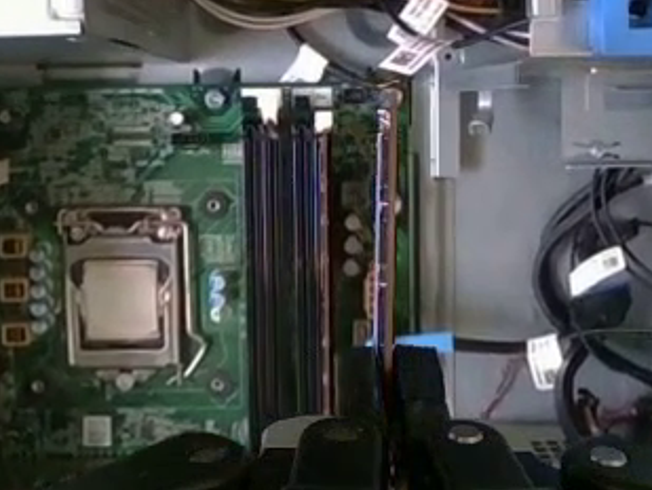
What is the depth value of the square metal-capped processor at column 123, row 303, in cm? 34.5
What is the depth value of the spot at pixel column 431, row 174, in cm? 35.2
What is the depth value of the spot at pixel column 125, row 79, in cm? 33.9
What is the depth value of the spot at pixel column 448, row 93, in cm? 34.2
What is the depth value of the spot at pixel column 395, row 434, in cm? 14.3
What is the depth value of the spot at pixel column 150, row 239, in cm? 34.2
